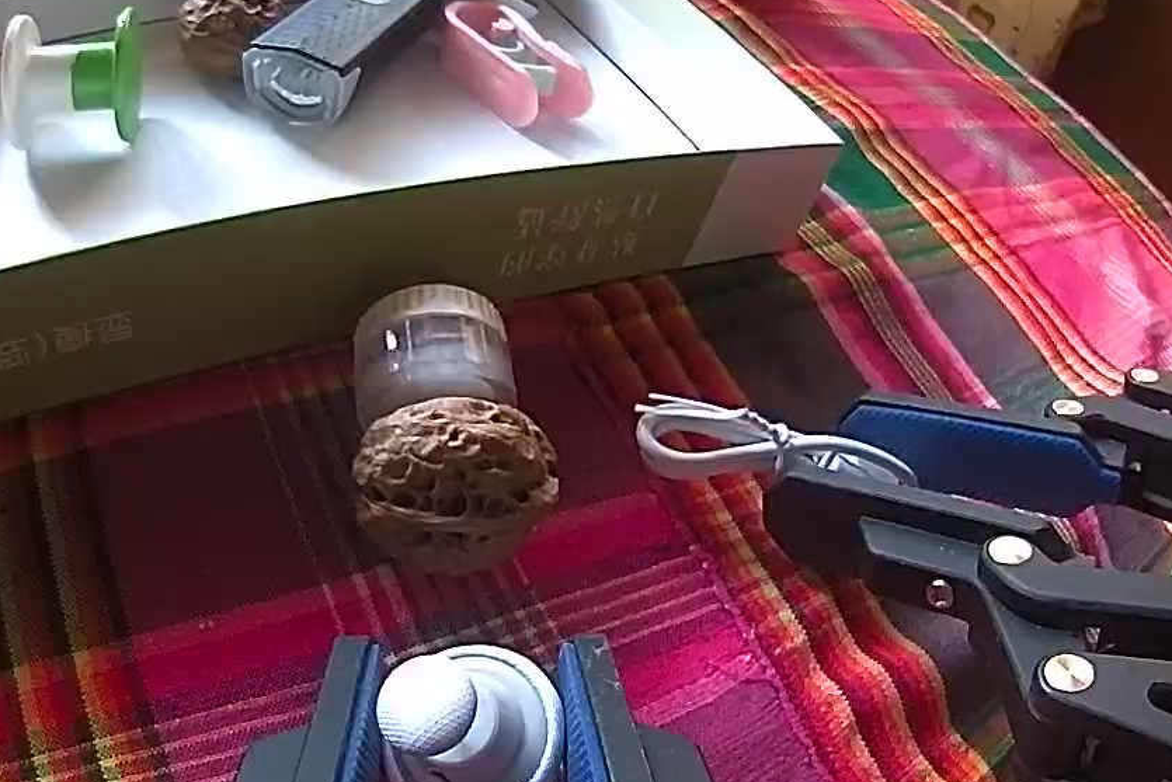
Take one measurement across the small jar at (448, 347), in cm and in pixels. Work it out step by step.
True span ≈ 2.6 cm
Edges: (353, 363), (507, 338)
Span in the image = √((507 − 353)² + (363 − 338)²) = 156 px
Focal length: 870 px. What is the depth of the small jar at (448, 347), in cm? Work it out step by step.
Depth = focal length × true span / span in the image = 870 × 2.6 / 156 = 14.5 cm
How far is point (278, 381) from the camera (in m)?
0.159
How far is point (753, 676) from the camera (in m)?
0.139
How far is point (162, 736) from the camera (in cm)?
11.8
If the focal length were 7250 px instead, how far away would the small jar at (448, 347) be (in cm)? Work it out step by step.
Depth = focal length × true span / span in the image = 7250 × 2.6 / 156 = 120.8 cm
